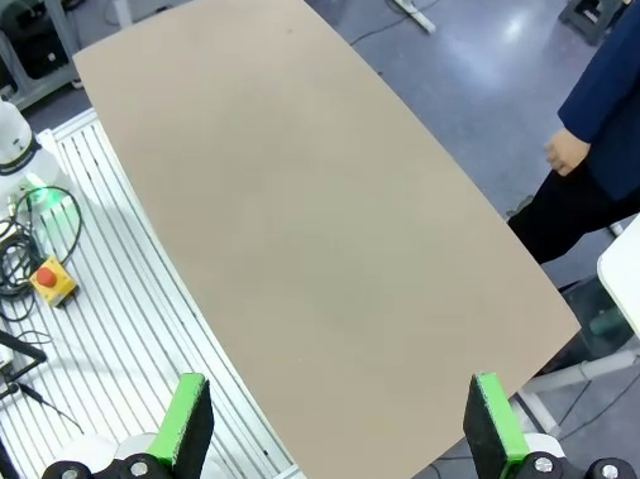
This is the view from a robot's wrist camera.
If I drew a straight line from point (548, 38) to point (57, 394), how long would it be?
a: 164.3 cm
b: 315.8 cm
b: 315.8 cm
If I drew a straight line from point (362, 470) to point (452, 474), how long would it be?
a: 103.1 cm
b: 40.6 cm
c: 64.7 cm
a: 103.1 cm
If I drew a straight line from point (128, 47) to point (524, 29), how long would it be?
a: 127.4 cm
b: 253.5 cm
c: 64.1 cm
b: 253.5 cm
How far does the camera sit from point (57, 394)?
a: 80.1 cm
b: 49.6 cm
a: 80.1 cm
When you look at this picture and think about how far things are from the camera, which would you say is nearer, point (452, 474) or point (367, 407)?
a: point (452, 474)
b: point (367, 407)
b: point (367, 407)
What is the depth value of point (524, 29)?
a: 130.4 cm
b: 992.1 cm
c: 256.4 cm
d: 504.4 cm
c: 256.4 cm
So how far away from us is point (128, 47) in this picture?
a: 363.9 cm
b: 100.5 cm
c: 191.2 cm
b: 100.5 cm
